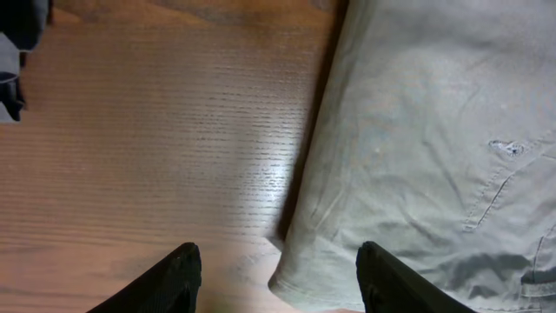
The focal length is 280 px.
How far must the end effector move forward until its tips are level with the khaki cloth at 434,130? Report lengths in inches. Along where the gripper points, the separation between its tips and the khaki cloth at 434,130 is 4.8 in.
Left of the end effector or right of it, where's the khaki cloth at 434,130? Compared with the jaws, the khaki cloth at 434,130 is off to the right.
